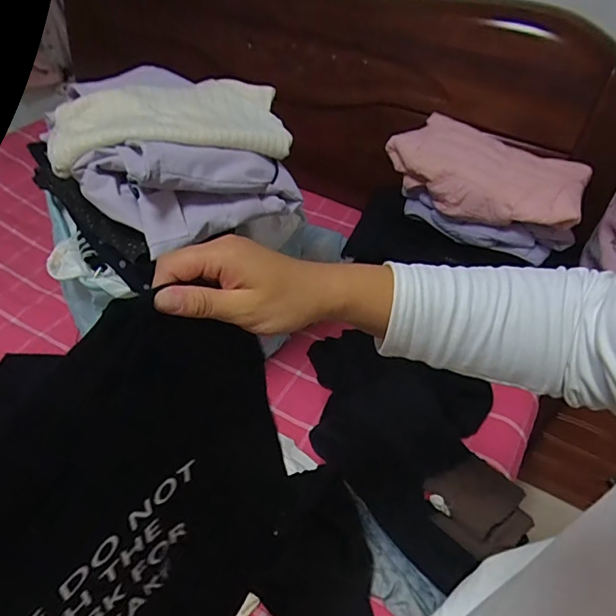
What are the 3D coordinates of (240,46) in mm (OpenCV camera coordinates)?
(-177, -684, 1260)

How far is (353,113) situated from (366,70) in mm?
119

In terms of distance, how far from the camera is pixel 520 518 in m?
0.634

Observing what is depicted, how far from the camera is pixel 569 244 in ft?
3.354

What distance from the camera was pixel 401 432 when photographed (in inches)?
30.48

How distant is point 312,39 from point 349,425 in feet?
3.077

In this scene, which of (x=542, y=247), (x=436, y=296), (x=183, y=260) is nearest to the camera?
(x=183, y=260)

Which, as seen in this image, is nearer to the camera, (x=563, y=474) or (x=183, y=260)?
(x=183, y=260)

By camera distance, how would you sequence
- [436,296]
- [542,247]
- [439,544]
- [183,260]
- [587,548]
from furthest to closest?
[542,247]
[439,544]
[436,296]
[183,260]
[587,548]

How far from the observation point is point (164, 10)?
1306 millimetres

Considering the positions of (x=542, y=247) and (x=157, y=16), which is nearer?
(x=542, y=247)

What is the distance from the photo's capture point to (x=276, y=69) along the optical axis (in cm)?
129.6

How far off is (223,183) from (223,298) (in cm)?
32.2

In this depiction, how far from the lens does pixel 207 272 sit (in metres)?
0.303

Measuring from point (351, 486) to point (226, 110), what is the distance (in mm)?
597

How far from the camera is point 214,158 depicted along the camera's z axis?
0.586 m

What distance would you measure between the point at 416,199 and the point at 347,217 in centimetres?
32.2

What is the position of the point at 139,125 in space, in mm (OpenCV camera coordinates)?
(-211, -229, 601)

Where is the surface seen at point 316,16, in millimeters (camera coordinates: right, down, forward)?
(20, -677, 1116)

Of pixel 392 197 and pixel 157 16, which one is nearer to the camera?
pixel 392 197

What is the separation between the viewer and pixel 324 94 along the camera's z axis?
1292mm

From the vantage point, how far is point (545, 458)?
1280 mm
